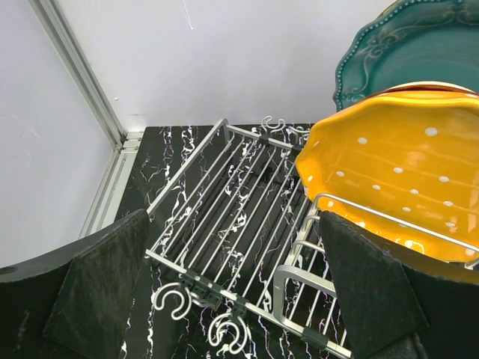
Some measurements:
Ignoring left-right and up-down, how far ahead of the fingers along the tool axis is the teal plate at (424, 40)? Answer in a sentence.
The forward distance from the fingertips along the gripper's pointing direction to the teal plate at (424, 40) is 7.5 in.
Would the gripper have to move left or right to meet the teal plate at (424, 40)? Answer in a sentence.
Horizontally, the teal plate at (424, 40) is offset from the gripper to the right.
